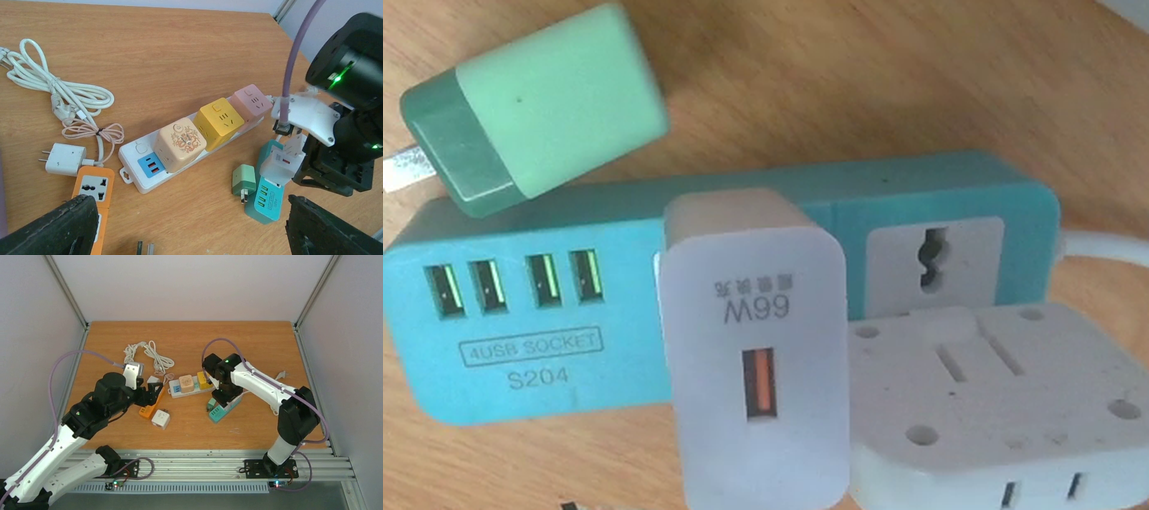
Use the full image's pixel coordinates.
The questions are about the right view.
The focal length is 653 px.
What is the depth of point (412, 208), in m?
0.163
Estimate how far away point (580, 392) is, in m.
0.159
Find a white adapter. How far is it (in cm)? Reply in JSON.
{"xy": [1015, 408], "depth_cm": 12.5}
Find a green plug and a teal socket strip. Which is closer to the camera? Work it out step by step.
Green plug: pixel (536, 103), depth: about 11.7 cm
Teal socket strip: pixel (536, 342), depth: about 15.1 cm
Comparison: 11.7 < 15.1
Closer: green plug
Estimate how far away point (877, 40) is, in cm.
15.8
